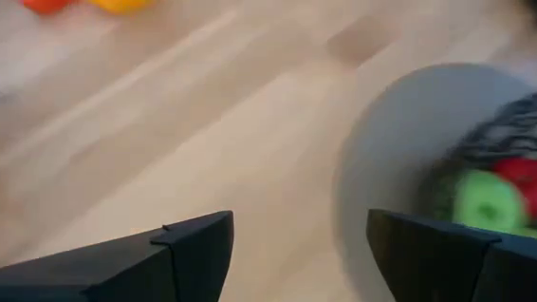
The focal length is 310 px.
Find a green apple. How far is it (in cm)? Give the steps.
Pixel: (489, 205)
Opposite edges: (455, 194), (523, 207)
Size in the image = sqrt((523 - 455)^2 + (207 - 194)^2) = 69 px
Physical size: about 6.4 cm
Distance = focal length * physical size / size in the image = 310 * 6.4 / 69 = 28.8 cm
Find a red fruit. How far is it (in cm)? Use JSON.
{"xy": [525, 171], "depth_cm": 32.0}
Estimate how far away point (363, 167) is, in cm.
35.4
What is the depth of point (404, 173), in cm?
36.3
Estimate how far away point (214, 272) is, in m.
0.087
